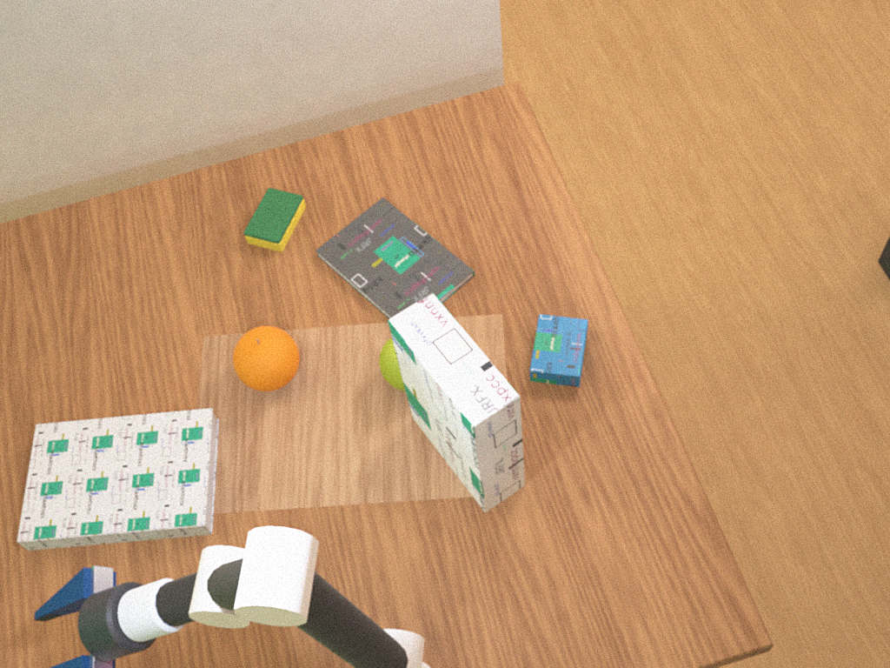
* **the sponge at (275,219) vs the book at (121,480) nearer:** the book
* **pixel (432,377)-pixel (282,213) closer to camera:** pixel (432,377)
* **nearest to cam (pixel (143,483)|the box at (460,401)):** the box at (460,401)
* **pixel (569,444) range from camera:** 1.3 metres
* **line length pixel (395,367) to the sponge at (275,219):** 0.3 metres
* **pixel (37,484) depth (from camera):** 1.3 metres
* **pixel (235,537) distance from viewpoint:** 1.3 metres
